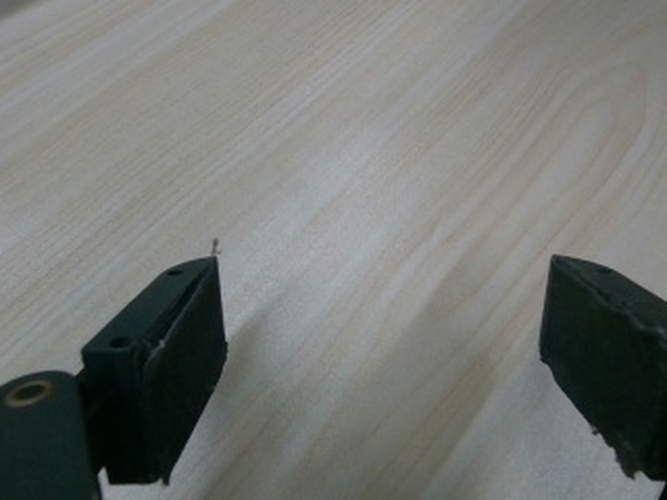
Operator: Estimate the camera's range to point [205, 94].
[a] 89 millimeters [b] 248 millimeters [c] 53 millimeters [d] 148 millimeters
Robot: [d] 148 millimeters
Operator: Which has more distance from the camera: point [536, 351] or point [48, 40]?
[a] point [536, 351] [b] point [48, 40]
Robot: [b] point [48, 40]
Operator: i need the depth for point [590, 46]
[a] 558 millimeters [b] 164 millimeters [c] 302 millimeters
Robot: [b] 164 millimeters
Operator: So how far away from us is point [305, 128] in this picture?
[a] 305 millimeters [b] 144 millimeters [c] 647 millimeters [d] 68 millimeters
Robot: [b] 144 millimeters
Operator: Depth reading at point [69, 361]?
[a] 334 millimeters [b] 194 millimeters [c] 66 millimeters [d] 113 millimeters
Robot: [d] 113 millimeters
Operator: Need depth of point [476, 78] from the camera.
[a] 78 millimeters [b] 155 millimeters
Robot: [b] 155 millimeters
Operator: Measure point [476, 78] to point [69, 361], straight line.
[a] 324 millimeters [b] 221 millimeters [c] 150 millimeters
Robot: [c] 150 millimeters
